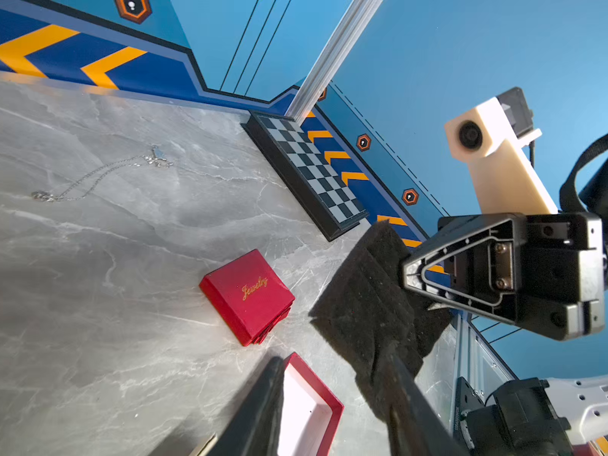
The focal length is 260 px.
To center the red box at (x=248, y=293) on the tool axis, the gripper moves 10.5 centimeters to the left and 12.2 centimeters down.
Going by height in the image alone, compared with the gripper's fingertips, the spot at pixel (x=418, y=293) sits higher.
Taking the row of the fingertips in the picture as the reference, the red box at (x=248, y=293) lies above it.
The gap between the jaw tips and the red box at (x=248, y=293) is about 23.9 centimeters.
